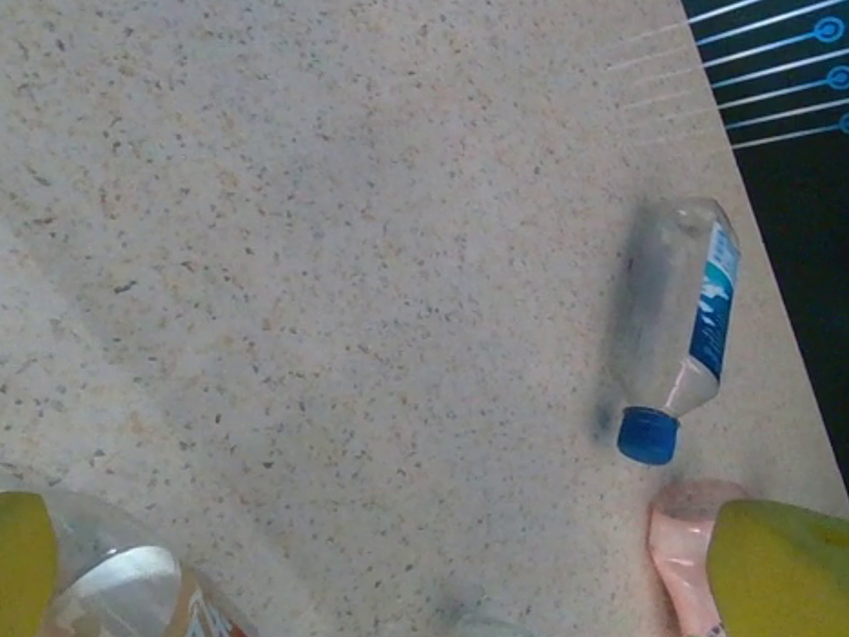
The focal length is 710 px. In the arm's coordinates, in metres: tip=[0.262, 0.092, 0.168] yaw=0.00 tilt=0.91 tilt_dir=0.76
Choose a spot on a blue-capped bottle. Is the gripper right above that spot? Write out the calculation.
Blue-capped bottle: pixel (677, 320)
Where the gripper would land: (15, 428)
Error right in the picture ~ 0.333 m
Error up in the picture ~ 0.040 m
Picture right, in the arm's axes = (cos(yaw), sin(yaw)) = (cos(0.00), sin(0.00)) = (1.000, 0.000)
Picture up, in the arm's axes = (-sin(yaw), cos(yaw)) = (0.000, 1.000)
Move = error right * picture right + error up * picture up = 0.333 * (1.000, 0.000) + 0.040 * (0.000, 1.000) = (0.333, 0.040) m
Target = tip + move = (0.262, 0.092) + (0.333, 0.040) = (0.595, 0.132) m
Distance to move = sqrt(0.333**2 + 0.040**2) = 0.335 m
Lined up (within 0.02 m)? 0.335 >= 0.02, so no
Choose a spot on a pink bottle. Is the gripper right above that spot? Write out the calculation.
Pink bottle: pixel (686, 568)
Where the gripper would land: (15, 428)
Error right in the picture ~ 0.374 m
Error up in the picture ~ -0.109 m
Picture right, in the arm's axes = (cos(yaw), sin(yaw)) = (cos(0.00), sin(0.00)) = (1.000, 0.000)
Picture up, in the arm's axes = (-sin(yaw), cos(yaw)) = (0.000, 1.000)
Move = error right * picture right + error up * picture up = 0.374 * (1.000, 0.000) + (-0.109) * (0.000, 1.000) = (0.374, -0.109) m
Target = tip + move = (0.262, 0.092) + (0.374, -0.109) = (0.636, -0.017) m
Distance to move = sqrt(0.374**2 + (-0.109)**2) = 0.390 m
Lined up (within 0.02 m)? 0.390 >= 0.02, so no
